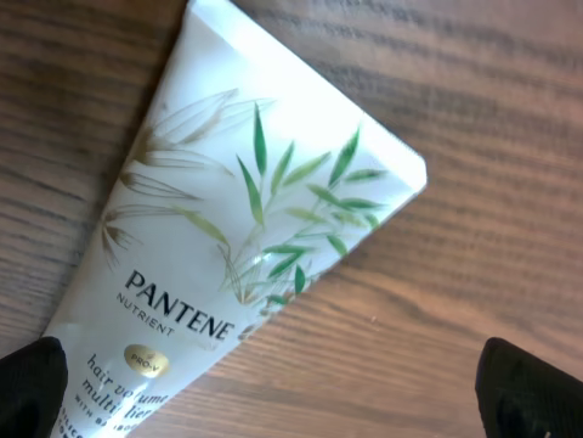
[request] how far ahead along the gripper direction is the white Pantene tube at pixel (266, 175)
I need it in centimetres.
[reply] 2.5
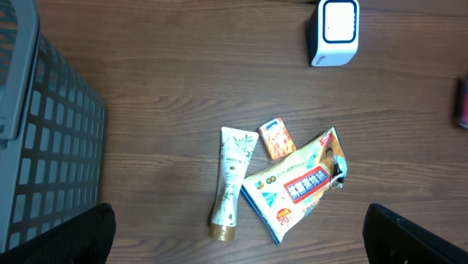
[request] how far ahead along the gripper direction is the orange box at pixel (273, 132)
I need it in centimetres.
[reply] 36.4
